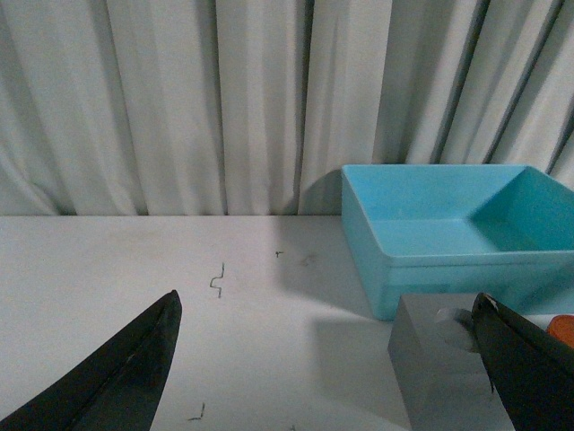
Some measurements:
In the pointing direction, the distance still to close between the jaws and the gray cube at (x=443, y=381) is 9.4 centimeters.
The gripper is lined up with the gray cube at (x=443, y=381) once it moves 11.0 centimeters right and 16.9 centimeters down.
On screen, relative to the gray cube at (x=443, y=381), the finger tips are higher.
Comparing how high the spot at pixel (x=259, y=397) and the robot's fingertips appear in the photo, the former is lower.
